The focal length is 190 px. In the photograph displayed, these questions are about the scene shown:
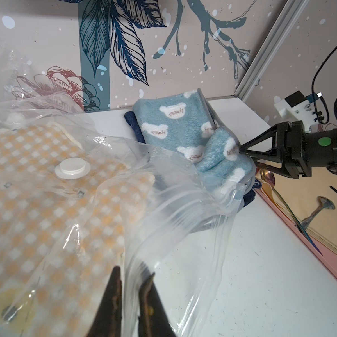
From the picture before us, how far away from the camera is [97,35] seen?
0.46 metres

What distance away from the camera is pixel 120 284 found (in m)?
0.08

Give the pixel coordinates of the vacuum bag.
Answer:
(180, 210)

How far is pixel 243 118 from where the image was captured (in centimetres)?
75.0

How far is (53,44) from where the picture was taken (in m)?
0.41

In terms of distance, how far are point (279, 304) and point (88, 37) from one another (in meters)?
0.67

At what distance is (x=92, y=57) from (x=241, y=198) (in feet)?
1.62

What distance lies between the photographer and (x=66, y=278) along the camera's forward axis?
0.708 feet

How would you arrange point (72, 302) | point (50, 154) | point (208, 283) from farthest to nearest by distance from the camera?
point (208, 283), point (50, 154), point (72, 302)

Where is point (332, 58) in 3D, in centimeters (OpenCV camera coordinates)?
(45.8, -29.7, 65.4)

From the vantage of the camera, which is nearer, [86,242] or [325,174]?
[86,242]

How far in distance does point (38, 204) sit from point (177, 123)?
15.40 inches

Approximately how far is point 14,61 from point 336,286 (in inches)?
32.08

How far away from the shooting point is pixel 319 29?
0.66 meters

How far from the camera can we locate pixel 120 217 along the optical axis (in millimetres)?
284

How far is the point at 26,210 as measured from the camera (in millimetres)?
236

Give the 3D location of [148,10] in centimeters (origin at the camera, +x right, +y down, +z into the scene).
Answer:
(-5.6, -39.2, 49.4)

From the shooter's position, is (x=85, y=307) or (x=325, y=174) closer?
(x=85, y=307)
